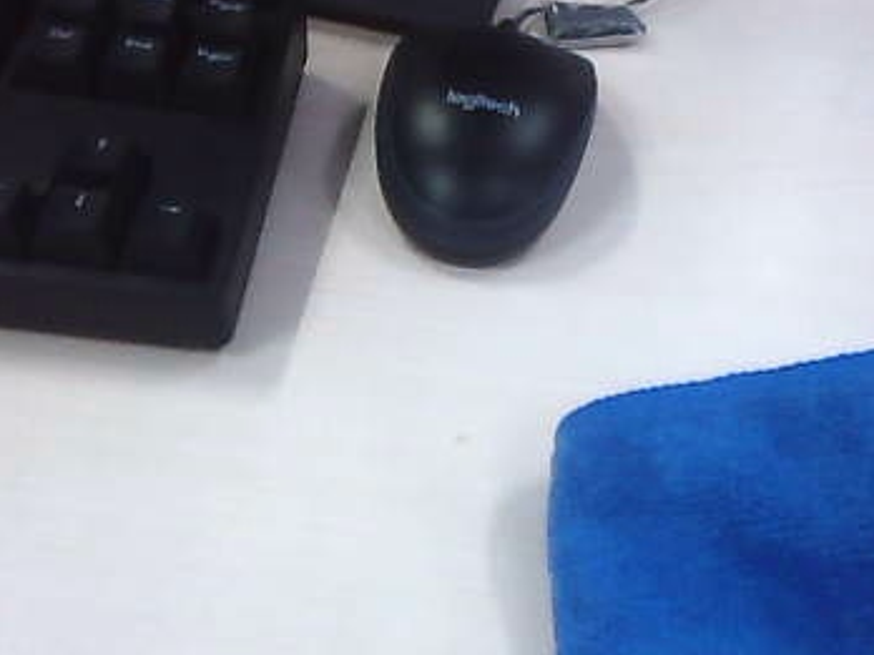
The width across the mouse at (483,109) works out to 5.7 centimetres.
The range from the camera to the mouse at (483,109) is 30.9 centimetres.
